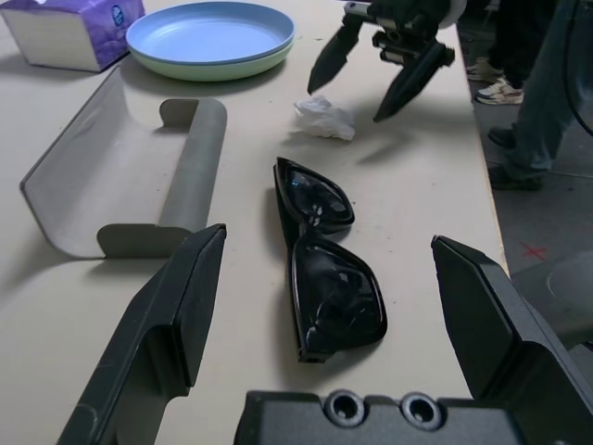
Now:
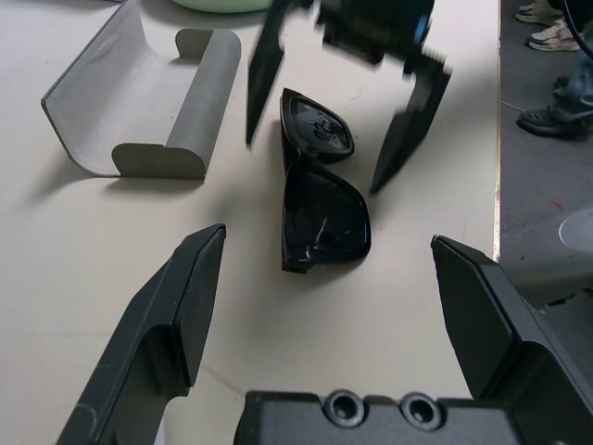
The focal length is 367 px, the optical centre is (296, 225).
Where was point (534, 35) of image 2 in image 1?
[480, 91]
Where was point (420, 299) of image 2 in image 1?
[449, 383]
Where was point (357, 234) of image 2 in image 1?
[372, 312]
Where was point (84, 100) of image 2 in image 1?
[66, 177]
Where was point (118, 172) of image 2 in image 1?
[102, 254]
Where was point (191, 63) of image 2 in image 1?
[176, 132]
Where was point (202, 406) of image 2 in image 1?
out of view
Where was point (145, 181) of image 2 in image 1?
[133, 262]
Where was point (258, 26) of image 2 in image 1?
[242, 94]
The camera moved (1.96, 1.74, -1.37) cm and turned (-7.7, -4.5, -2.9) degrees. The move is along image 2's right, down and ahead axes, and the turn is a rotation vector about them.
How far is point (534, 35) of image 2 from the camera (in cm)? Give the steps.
Same point in image 1: (480, 91)
Lens distortion: small
With the camera's turn undone = (480, 91) rotated by (7.7, 4.5, 2.9) degrees = (539, 35)
Parallax in x = 539 − 534 = 5 px, too small to triangulate
Depth by eye ≈ 170.1 cm
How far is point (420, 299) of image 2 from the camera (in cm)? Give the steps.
Same point in image 1: (449, 383)
Lens distortion: small
With the camera's turn undone = (449, 383) rotated by (7.7, 4.5, 2.9) degrees = (469, 340)
Parallax in x = 469 − 420 = 49 px
Pixels from centre = 469 − 296 = 173 px
Depth = (focal length × move right − pixels from centre × move ahead) ÷ parallax = (367 × 1.96 − 173 × (-1.37)) ÷ 49 = (719.32 − (-237.01)) ÷ 49 = 956.33 ÷ 49 = 19.5 cm
